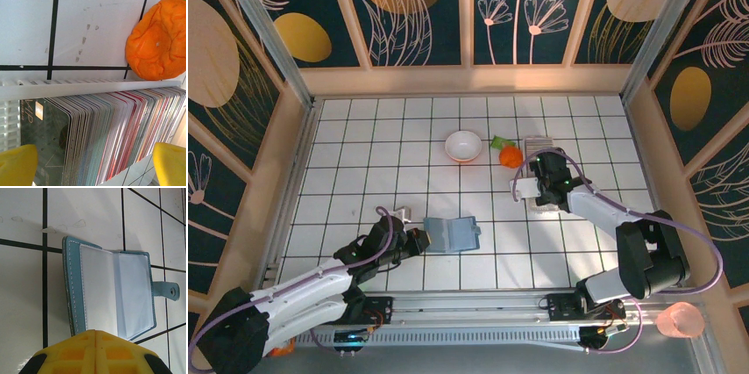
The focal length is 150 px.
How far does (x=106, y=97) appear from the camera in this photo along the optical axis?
11.1 cm

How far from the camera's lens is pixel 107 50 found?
0.155 meters

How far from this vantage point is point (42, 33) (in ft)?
0.359

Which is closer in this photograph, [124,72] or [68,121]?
[68,121]

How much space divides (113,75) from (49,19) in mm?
92

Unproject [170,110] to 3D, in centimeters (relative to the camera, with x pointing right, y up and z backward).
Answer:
(8.9, -2.0, -17.5)

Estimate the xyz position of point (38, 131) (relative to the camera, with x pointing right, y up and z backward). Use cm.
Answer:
(-3.8, -2.6, -10.4)

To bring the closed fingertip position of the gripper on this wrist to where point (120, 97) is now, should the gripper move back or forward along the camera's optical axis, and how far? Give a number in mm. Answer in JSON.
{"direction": "forward", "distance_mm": 25}

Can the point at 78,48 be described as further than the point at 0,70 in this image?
Yes

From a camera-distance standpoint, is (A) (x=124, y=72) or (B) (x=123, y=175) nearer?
(A) (x=124, y=72)

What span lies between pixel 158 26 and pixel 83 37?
0.229 feet

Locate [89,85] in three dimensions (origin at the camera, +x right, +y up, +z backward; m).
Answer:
(-0.002, 0.005, -0.103)

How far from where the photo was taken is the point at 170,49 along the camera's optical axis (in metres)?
0.132

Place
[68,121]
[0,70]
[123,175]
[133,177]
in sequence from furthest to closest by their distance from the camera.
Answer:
[133,177]
[123,175]
[0,70]
[68,121]

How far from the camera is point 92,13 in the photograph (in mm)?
128

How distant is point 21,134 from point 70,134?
66 millimetres

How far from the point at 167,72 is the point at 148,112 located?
0.040 meters

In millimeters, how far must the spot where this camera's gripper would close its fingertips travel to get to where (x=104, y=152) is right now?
28

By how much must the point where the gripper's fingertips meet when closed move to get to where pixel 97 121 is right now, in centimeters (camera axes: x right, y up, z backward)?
(0.2, 1.7, -0.4)

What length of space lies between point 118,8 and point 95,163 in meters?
0.137

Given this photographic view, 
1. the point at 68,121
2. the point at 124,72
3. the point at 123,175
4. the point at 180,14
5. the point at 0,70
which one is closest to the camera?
the point at 68,121

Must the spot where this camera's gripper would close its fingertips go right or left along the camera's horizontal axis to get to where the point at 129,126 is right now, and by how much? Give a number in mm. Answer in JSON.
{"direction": "right", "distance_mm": 30}

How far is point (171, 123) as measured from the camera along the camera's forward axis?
0.644ft

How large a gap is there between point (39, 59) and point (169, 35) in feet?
0.361

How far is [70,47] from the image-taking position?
12.8 centimetres

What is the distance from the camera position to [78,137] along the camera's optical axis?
90 mm

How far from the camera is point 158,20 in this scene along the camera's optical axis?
136 mm
